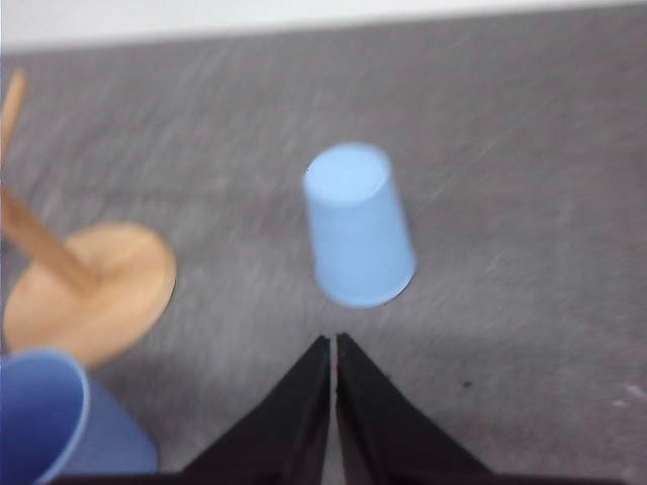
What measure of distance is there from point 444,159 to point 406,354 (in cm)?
20.9

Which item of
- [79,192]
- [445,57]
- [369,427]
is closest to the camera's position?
[369,427]

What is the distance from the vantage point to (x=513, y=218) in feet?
1.290

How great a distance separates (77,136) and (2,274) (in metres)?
0.206

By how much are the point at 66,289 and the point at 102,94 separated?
1.181 feet

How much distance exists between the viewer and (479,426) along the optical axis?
0.294m

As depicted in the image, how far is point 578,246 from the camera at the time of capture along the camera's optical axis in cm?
36.7

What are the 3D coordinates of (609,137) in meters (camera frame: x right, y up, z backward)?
(0.262, 0.098, -0.435)

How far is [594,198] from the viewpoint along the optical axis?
1.291ft

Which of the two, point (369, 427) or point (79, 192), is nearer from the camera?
point (369, 427)

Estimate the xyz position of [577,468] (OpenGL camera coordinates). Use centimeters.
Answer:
(14.6, -13.5, -27.2)

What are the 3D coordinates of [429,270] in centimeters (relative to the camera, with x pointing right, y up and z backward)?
(7.9, -2.4, -37.4)

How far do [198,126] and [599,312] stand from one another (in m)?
0.454

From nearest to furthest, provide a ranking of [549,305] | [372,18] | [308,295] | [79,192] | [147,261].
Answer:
[549,305], [308,295], [147,261], [79,192], [372,18]

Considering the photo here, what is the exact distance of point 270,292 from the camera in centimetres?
38.3

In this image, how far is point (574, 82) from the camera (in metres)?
0.492

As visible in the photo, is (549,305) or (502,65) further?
(502,65)

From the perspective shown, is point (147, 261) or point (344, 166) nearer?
point (344, 166)

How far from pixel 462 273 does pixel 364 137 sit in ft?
0.640

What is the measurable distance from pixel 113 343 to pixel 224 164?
8.60 inches

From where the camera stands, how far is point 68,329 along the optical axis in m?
0.375

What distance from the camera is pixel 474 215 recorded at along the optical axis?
1.316 feet

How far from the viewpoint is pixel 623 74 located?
489 mm
